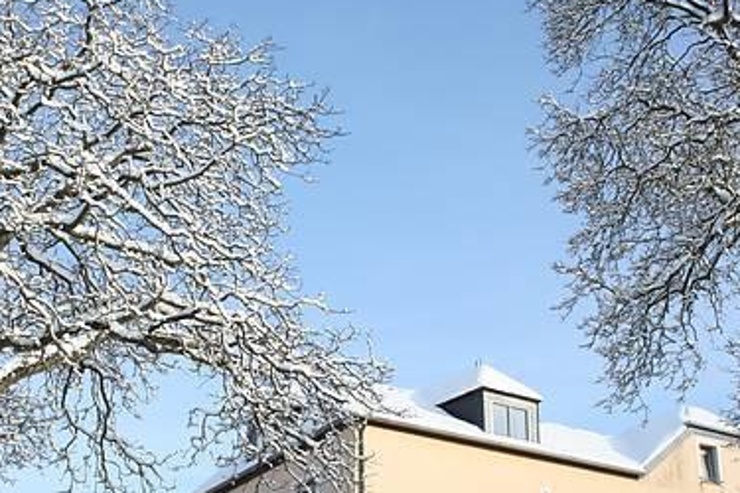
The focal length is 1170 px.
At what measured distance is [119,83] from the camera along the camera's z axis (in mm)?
11862

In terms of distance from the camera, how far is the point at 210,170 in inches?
481

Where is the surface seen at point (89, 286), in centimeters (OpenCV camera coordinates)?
(-289, 42, 1194)

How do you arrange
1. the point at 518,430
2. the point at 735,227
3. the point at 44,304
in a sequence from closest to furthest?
the point at 44,304 < the point at 735,227 < the point at 518,430

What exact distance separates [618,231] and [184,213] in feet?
21.1

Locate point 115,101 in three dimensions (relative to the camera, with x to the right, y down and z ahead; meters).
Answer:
(-2.56, -1.45, 11.74)

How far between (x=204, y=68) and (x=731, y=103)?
681 cm

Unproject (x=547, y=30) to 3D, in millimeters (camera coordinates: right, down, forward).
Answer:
(2440, -2974, 16563)

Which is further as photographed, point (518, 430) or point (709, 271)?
point (518, 430)

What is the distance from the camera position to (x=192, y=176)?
11835 millimetres

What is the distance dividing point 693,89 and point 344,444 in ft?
22.0

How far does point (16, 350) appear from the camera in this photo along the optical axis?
11489mm

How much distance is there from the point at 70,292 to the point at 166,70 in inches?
99.7

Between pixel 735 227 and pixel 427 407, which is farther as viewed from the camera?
pixel 427 407

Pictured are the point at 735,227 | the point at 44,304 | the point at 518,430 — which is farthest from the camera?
the point at 518,430

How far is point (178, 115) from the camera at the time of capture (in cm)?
1203

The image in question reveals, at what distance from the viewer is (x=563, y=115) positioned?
1587cm

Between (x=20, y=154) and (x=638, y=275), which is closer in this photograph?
(x=20, y=154)

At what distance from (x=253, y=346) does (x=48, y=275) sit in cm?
263

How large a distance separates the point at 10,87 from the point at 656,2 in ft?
28.5

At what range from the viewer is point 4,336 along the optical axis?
11.0 m

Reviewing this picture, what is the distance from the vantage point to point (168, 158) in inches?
473

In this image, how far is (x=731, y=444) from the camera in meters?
18.0
